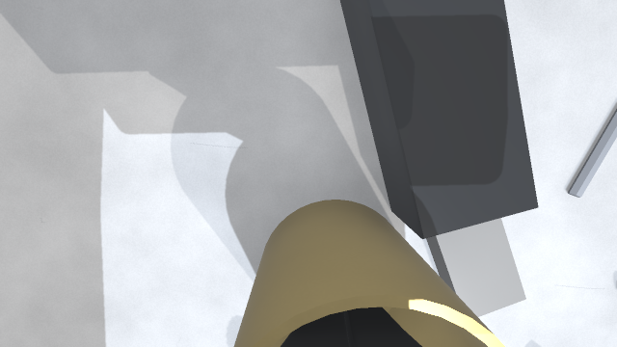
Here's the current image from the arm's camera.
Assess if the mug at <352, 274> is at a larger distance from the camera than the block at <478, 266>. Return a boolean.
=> false
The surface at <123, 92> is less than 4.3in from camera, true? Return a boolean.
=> false
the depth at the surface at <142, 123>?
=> 6.0in, roughly.
